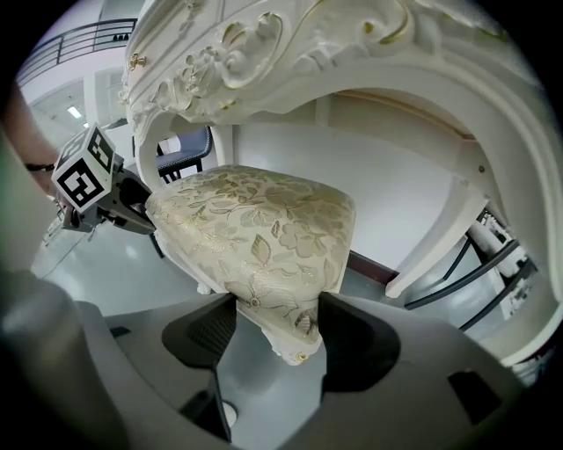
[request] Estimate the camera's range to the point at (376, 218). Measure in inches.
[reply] 13.6
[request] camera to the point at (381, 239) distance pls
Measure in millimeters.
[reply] 357
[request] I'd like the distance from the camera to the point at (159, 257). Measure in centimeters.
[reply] 42.4
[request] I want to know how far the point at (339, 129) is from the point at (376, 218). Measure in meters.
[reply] 0.280
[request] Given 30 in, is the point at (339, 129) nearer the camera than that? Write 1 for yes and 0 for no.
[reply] 1
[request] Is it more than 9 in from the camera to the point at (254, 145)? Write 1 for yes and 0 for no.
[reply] 1
